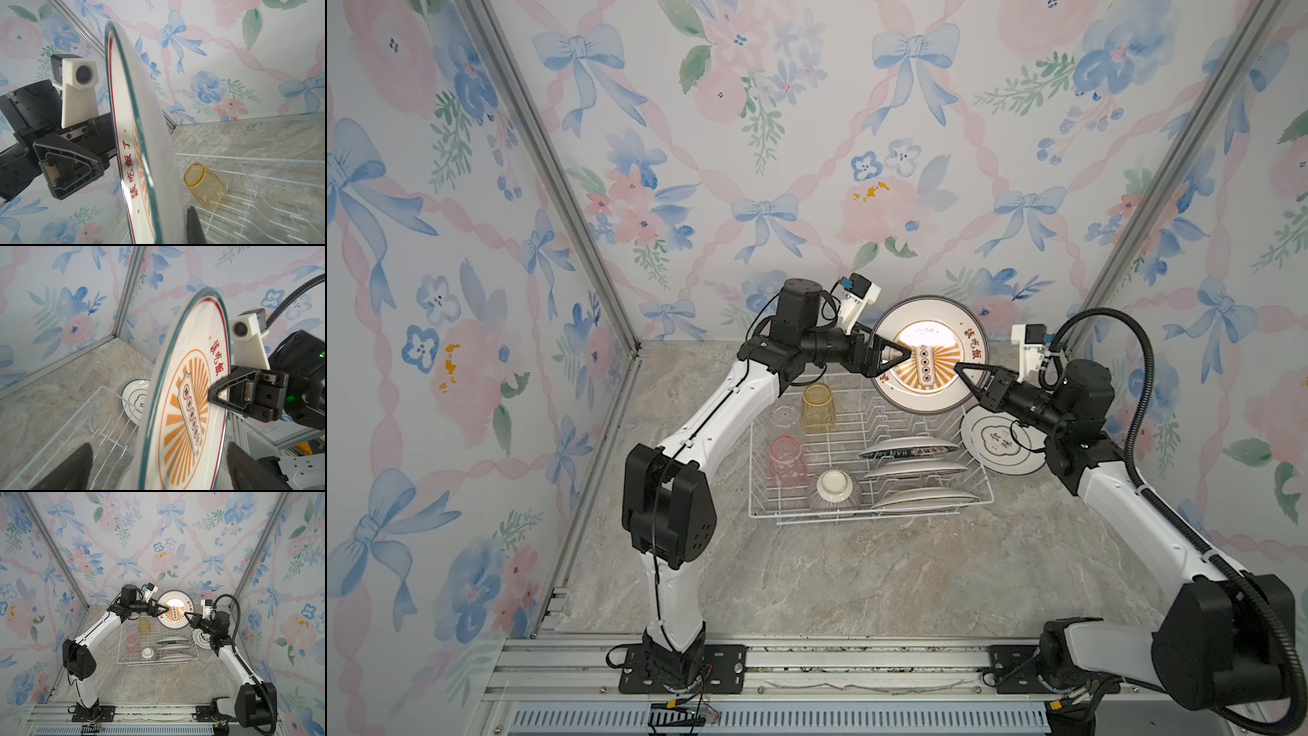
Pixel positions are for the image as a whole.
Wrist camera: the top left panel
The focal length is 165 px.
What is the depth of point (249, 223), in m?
0.361
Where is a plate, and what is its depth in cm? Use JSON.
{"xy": [129, 161], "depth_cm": 19.5}
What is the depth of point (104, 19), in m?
0.642
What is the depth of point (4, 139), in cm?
58.2
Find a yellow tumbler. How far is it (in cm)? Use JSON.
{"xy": [204, 186], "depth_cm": 38.0}
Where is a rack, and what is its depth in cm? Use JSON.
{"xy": [287, 163], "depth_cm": 38.8}
